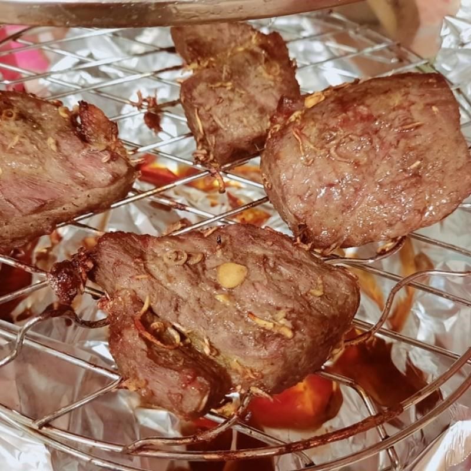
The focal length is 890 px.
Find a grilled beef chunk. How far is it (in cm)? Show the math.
Position in the image: (219, 311)
Endpoints: (56, 285), (351, 316)
Apparent size = sqrt((351 - 56)^2 + (316 - 285)^2) = 297 px
Physical size ≈ 10.0 cm
Depth = focal length * physical size / apparent size = 890 * 10.0 / 297 = 30.0 cm
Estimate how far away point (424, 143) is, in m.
0.32
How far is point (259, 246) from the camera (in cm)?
31.6
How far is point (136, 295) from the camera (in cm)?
30.0
